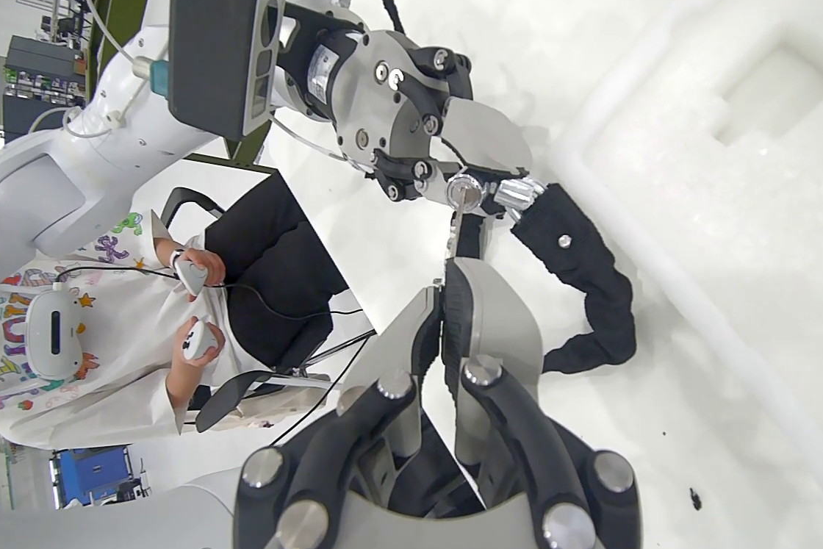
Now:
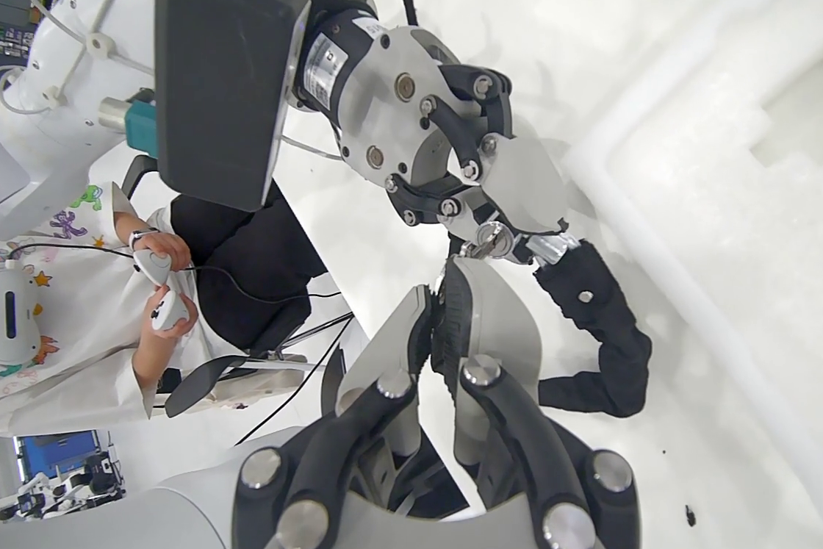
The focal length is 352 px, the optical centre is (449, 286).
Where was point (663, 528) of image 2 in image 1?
[670, 511]
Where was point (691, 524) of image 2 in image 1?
[696, 507]
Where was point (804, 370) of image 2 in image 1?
[782, 333]
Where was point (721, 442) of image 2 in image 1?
[718, 419]
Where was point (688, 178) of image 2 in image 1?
[658, 162]
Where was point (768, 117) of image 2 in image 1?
[725, 102]
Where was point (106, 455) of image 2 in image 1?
[138, 482]
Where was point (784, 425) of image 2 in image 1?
[770, 389]
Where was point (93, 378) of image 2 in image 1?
[130, 397]
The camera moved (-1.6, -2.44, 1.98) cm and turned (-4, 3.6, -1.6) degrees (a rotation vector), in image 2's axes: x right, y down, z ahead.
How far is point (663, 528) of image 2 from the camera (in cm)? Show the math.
Same point in image 1: (670, 511)
Lens distortion: too large to triangulate
Depth ≈ 23.7 cm
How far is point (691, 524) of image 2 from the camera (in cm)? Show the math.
Same point in image 1: (696, 507)
Lens distortion: too large to triangulate
Depth ≈ 22.6 cm
